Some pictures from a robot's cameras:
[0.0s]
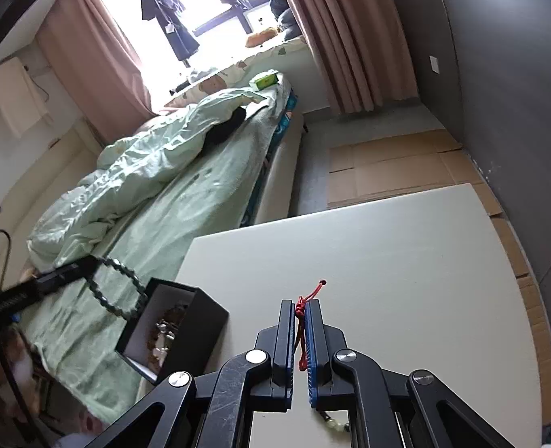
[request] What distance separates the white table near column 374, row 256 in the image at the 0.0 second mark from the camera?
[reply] about 24 centimetres
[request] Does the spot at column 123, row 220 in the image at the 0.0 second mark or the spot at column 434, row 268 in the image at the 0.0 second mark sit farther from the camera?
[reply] the spot at column 123, row 220 in the image at the 0.0 second mark
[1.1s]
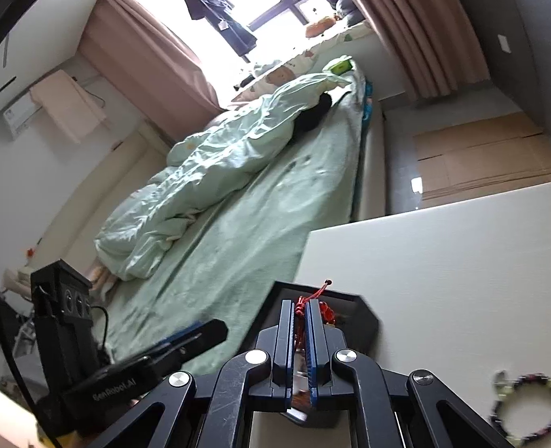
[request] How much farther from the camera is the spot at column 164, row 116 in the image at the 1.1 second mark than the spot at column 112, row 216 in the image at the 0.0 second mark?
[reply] 123 centimetres
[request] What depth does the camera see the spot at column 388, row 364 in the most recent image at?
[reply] about 18 centimetres
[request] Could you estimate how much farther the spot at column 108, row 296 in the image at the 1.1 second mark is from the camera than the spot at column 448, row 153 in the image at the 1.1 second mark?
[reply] about 19 centimetres
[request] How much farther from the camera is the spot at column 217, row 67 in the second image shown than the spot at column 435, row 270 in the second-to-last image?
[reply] 176 centimetres
